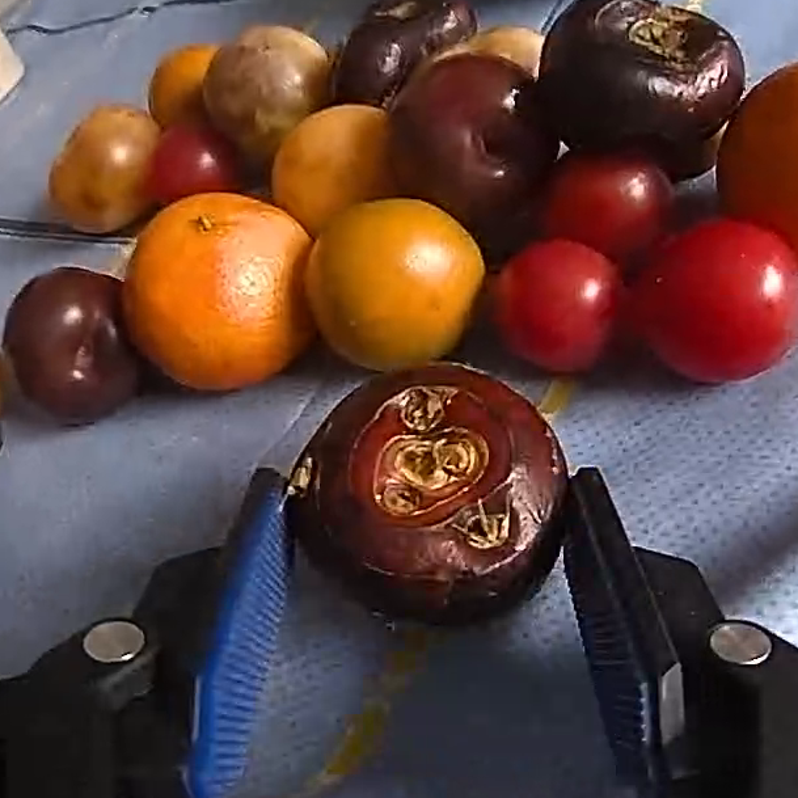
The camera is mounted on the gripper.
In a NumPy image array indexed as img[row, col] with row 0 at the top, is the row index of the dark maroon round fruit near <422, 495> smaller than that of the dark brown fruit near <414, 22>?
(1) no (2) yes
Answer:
(1) no
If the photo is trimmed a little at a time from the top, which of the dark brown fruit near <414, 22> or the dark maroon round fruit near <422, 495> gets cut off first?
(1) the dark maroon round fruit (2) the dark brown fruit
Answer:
(2) the dark brown fruit
